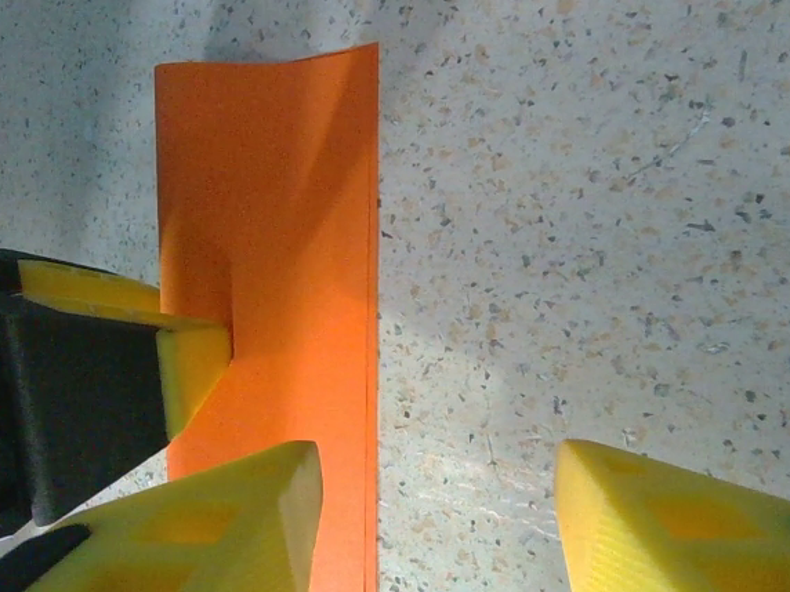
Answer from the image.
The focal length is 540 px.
Going by the hand-eye camera, the hand must shift toward the orange sheet at pixel (x=268, y=145) up.
The axial distance from the jaws to the orange sheet at pixel (x=268, y=145) is 11.6 cm.
The lateral move that lines the hand up with the orange sheet at pixel (x=268, y=145) is 5.7 cm to the left.
